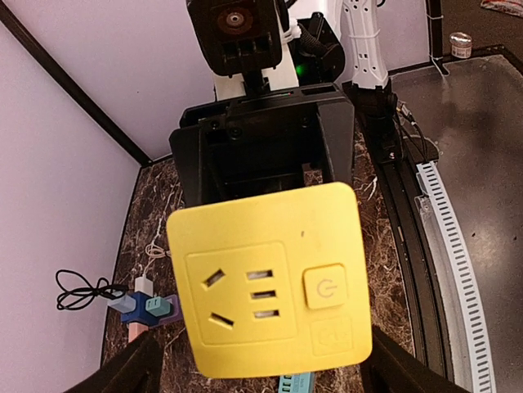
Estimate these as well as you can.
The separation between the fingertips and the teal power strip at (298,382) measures 36.8 centimeters.
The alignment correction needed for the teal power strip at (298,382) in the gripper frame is 6.5 centimeters to the right and 32.5 centimeters down.
